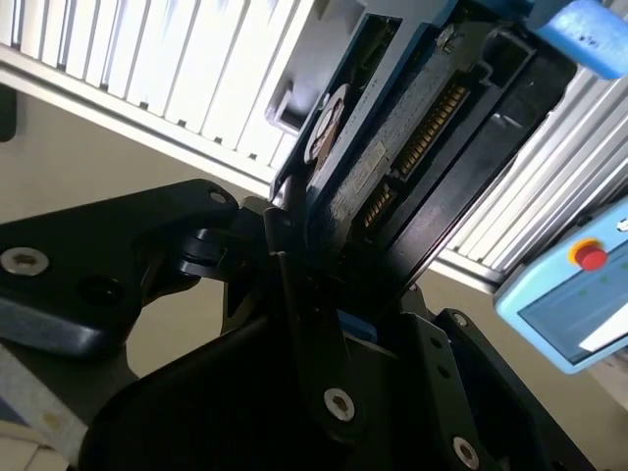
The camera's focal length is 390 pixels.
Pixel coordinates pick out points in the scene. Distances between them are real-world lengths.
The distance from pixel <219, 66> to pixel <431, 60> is 32.6 centimeters.
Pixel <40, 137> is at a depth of 120.1 centimeters.
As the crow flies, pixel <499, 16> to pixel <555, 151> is 41.6 centimeters.
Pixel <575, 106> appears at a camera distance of 40.2 centimeters.
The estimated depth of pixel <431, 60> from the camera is 9.9 centimeters.
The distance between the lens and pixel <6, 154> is 123.0 centimeters.
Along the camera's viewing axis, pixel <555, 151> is 42.8 centimeters out.
